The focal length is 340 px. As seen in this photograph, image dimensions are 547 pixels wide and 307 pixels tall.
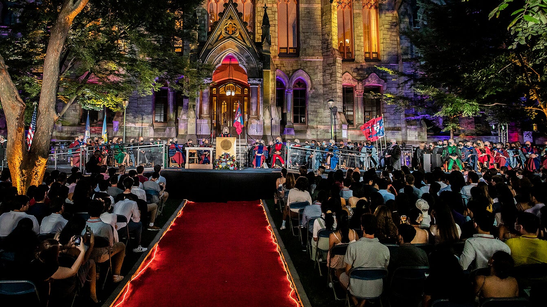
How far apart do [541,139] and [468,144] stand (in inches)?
494

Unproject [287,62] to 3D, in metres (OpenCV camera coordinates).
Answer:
(1.07, -6.96, 25.86)

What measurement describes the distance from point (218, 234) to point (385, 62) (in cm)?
2210

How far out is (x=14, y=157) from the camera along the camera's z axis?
9547 mm

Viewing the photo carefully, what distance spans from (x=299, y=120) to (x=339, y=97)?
3.44 meters

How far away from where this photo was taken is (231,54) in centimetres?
2322

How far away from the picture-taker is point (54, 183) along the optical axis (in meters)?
7.25

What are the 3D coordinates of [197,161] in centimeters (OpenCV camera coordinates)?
(-401, 44, 1794)

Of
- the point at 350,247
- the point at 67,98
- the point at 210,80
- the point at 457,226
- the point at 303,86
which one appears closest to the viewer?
the point at 350,247

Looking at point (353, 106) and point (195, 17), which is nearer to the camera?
point (195, 17)

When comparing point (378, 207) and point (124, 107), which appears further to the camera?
point (124, 107)

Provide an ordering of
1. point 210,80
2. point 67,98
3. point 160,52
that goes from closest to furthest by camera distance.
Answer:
point 160,52, point 67,98, point 210,80

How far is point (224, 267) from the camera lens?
6559 millimetres

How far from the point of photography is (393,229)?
16.7ft

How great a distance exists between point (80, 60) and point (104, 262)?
34.1 ft

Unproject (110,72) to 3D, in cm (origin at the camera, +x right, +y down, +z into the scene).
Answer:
(-739, -367, 1536)

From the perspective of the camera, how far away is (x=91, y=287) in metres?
5.03

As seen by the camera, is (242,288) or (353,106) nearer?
(242,288)

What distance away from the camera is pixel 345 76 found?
85.8 ft

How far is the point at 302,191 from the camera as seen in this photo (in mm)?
8250

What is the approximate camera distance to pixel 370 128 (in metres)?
18.1

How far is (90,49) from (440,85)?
20.7 meters

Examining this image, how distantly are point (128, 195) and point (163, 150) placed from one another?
9581mm
